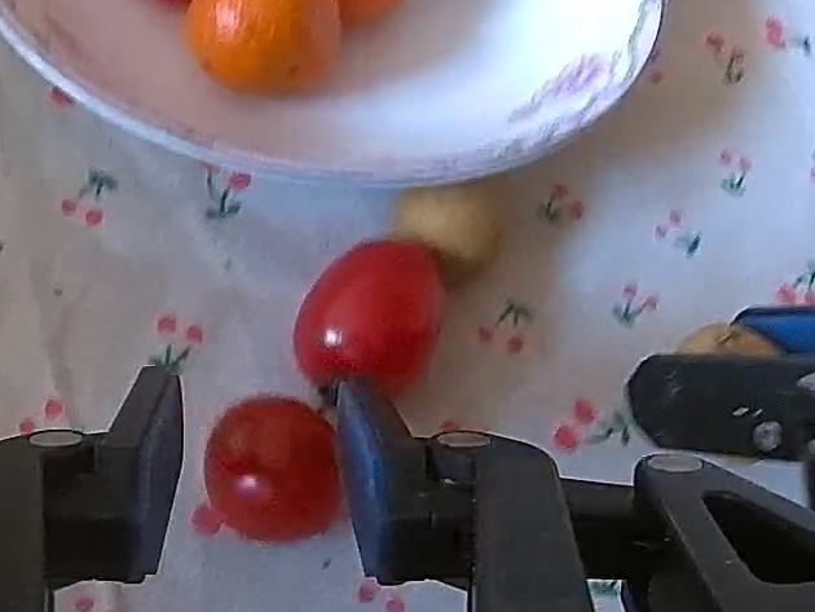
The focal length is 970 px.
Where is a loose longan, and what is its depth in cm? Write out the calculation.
Pixel: (448, 229)
Opposite edges: (395, 236), (501, 228)
Span in pixels = √((501 - 395)² + (236 - 228)²) = 106 px
Physical span ≈ 2.4 cm
Distance from the camera = focal length × physical span / span in pixels = 970 × 2.4 / 106 = 22.0 cm
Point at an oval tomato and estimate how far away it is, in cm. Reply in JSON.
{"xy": [370, 309], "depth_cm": 19.2}
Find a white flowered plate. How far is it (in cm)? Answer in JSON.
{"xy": [580, 64], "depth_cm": 23.3}
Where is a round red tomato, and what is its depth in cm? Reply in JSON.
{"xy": [272, 467], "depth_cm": 17.0}
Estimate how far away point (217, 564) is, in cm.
18.2
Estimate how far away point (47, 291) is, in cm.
20.8
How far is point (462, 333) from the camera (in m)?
0.217
